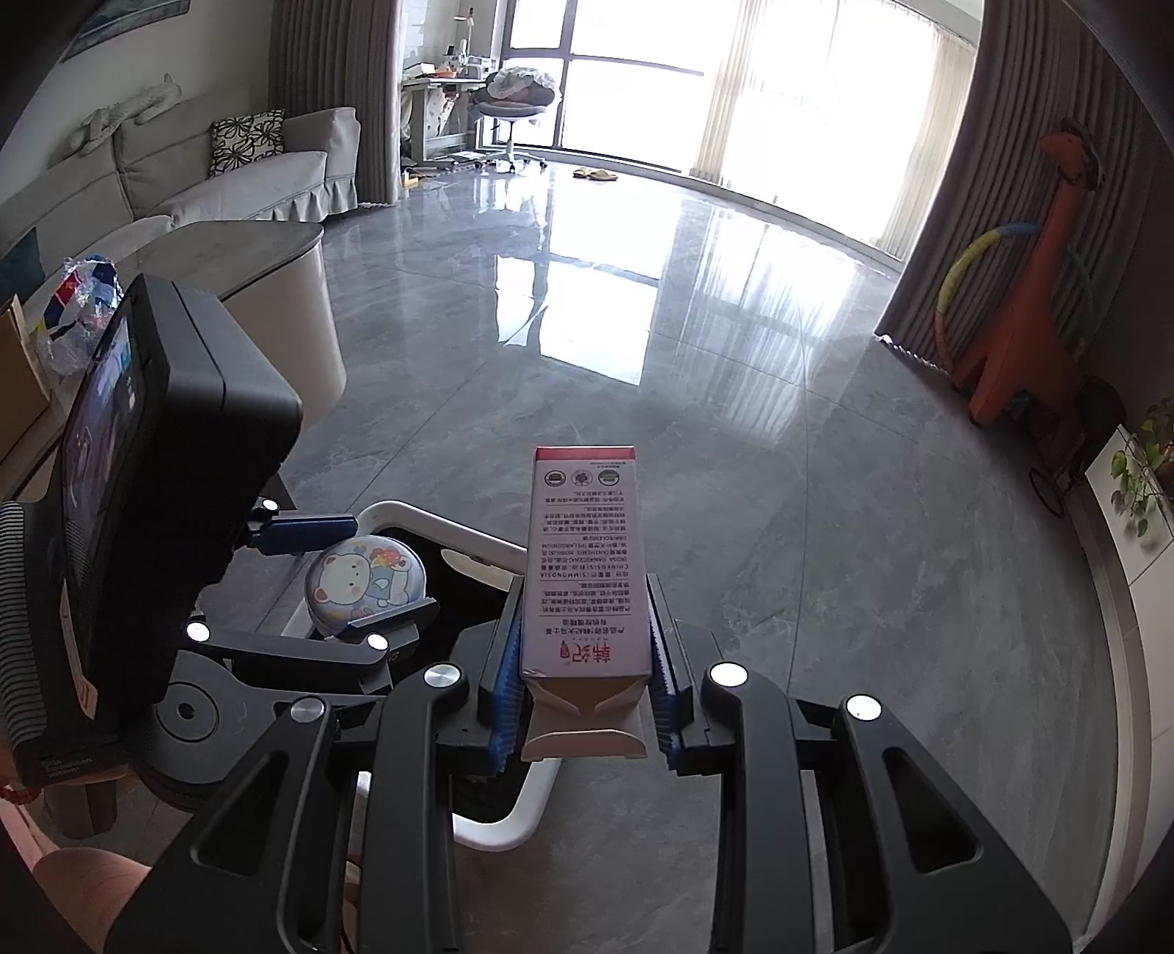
I'd like the distance from the camera to the box @ column 585, row 630. Use centimeters. Answer in JSON. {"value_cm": 9.3}
Width across the box @ column 585, row 630, please. Use centimeters. Answer in JSON. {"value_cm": 2.7}
